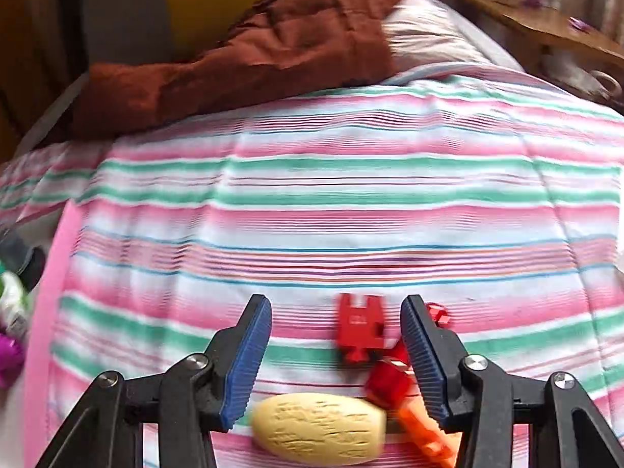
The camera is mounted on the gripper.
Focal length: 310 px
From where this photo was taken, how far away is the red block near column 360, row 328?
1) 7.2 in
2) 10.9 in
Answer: 1)
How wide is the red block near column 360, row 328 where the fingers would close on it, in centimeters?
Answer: 2.9 cm
